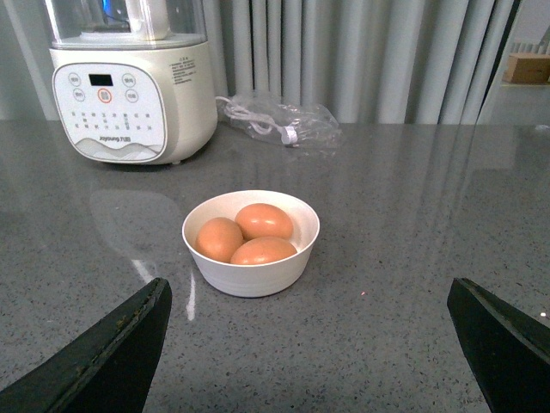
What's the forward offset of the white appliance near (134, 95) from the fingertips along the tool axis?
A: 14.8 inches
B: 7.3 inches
A

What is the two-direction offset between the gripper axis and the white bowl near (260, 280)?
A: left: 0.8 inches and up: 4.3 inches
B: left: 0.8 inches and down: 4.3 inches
B

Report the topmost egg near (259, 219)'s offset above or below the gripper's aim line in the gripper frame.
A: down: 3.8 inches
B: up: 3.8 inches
A

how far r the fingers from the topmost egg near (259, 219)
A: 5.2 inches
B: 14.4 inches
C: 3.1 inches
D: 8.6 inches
D

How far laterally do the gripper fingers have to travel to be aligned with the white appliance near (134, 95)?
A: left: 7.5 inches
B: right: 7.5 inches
A

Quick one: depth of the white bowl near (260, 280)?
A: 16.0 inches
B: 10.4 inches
B

